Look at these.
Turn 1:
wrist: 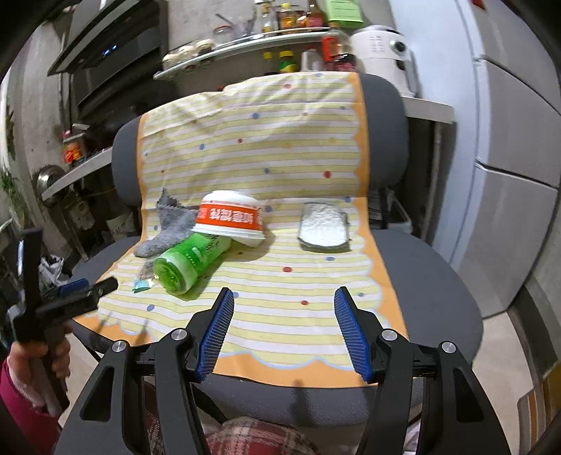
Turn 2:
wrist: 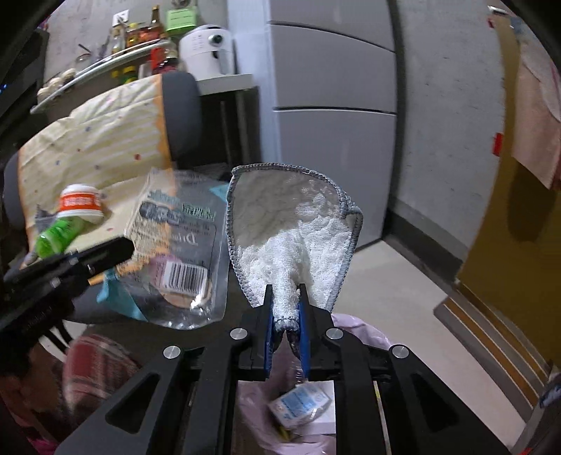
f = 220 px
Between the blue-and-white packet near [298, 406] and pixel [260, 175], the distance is 16.3 in.
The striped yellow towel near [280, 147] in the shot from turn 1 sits 15.8 in from the camera.
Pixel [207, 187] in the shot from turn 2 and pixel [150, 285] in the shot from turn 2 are 4.2 in apart.
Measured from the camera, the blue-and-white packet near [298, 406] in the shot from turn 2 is 12.7 in away.
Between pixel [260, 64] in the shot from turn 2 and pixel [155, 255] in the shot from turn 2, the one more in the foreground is pixel [155, 255] in the shot from turn 2.
